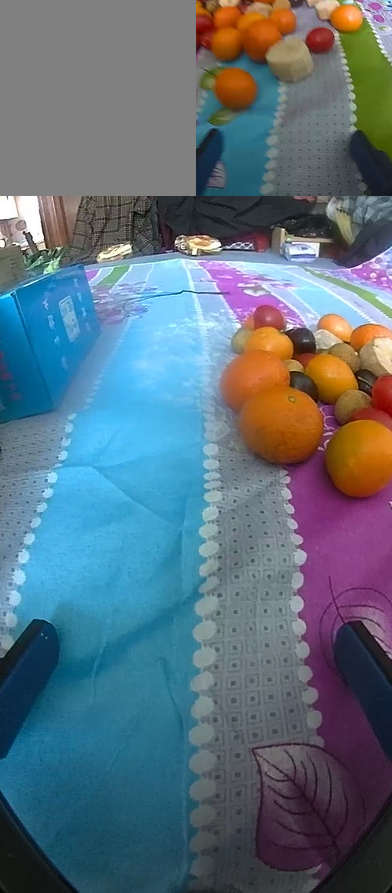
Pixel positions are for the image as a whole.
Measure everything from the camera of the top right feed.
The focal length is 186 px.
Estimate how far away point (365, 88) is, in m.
0.145
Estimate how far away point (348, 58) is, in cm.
17.3
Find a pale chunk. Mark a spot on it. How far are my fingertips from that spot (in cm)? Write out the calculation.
Where the fingertips would meet: at (288, 133), depth ≈ 12.9 cm
Pale chunk: at (290, 59), depth ≈ 14.8 cm
Ahead = object depth − fingertip depth = 14.8 − 12.9 = 1.9 cm
Right of the fingertips ≈ 0.1 cm
Down from the fingertips ≈ -5.4 cm
Straight-line distance = √(ahead² + right² + down²) = √(1.9² + 0.1² + (-5.4)²) = 5.7 cm
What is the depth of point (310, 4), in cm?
25.5
